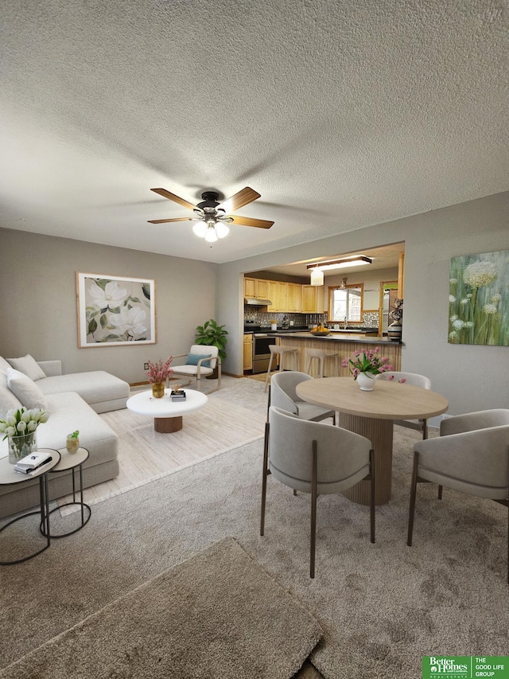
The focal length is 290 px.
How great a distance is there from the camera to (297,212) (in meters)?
3.49

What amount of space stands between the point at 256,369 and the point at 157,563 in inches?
210

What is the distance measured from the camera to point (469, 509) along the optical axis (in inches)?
77.0

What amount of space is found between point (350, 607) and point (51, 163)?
354cm

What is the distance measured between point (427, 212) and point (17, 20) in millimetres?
3745

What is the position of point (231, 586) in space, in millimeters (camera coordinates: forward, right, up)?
(1363, -112, -1174)

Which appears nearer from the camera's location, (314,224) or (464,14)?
(464,14)

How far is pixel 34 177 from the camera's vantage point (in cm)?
257

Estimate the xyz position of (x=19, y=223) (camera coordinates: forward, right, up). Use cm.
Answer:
(390, -320, 158)

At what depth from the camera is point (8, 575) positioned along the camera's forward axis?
144 cm

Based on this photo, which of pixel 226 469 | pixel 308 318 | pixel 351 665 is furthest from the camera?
pixel 308 318

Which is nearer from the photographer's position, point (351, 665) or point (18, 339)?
point (351, 665)

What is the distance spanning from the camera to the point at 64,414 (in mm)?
2576

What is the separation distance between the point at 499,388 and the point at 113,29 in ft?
13.3

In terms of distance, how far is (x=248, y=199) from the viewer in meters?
2.47

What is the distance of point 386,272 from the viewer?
7.29 meters

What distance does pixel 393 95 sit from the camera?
1617mm

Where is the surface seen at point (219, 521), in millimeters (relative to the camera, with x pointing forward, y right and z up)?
(1825, -221, -1161)

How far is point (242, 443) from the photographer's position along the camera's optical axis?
2951 millimetres

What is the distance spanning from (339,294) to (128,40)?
7.57 m

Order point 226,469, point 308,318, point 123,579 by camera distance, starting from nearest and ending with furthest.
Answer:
point 123,579
point 226,469
point 308,318

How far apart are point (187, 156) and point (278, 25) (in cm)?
121

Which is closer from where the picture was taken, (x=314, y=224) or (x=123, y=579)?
(x=123, y=579)
